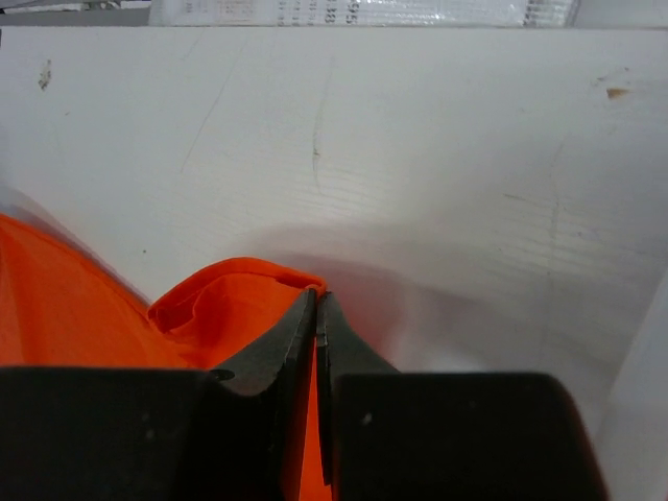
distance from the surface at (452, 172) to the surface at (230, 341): 16 centimeters
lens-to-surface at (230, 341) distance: 24 centimeters
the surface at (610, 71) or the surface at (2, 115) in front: the surface at (610, 71)
